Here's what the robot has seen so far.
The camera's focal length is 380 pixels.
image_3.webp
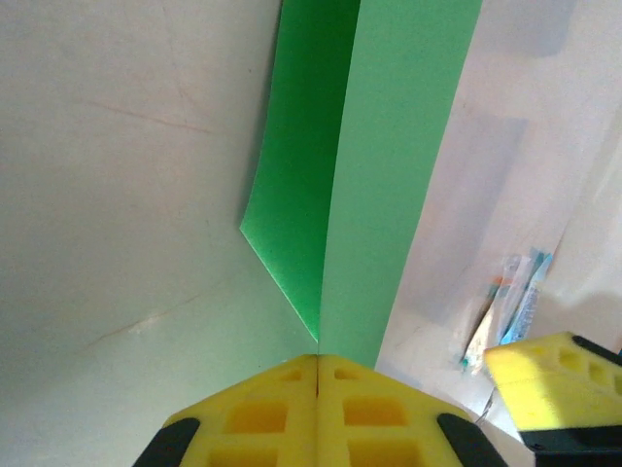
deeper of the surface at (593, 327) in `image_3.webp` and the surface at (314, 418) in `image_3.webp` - the surface at (593, 327) in `image_3.webp`
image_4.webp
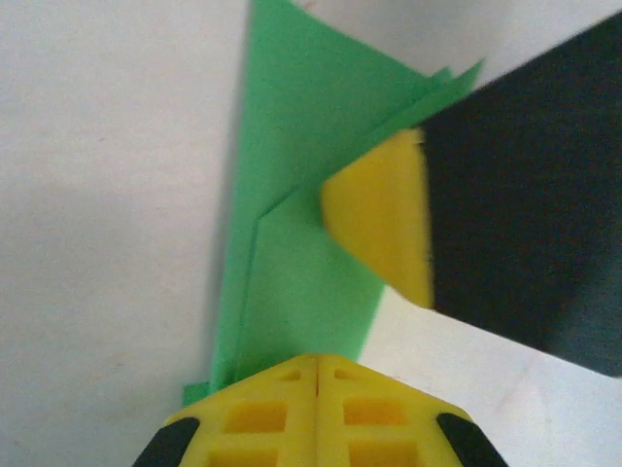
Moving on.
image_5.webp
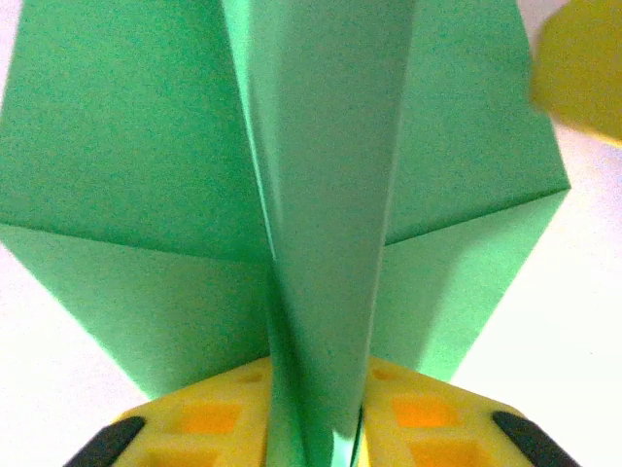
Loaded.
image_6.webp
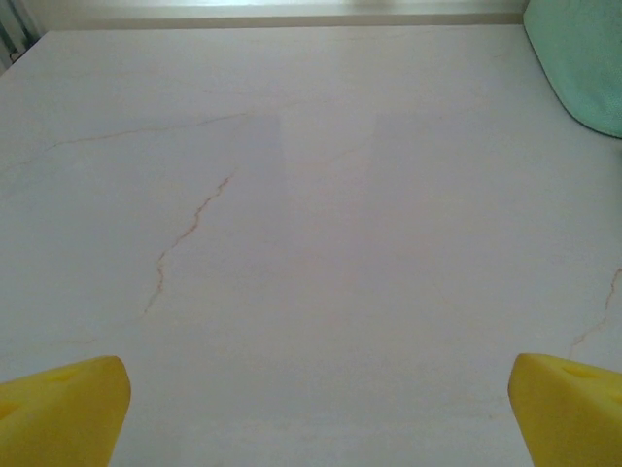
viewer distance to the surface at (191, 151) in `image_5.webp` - 84 mm
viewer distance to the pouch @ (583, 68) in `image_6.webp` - 256 mm
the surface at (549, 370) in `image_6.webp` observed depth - 79 mm
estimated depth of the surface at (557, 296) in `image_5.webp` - 121 mm
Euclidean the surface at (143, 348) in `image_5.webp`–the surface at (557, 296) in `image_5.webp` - 122 mm
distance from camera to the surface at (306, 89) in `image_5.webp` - 72 mm
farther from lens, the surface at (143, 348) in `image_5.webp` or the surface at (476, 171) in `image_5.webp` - the surface at (476, 171) in `image_5.webp`
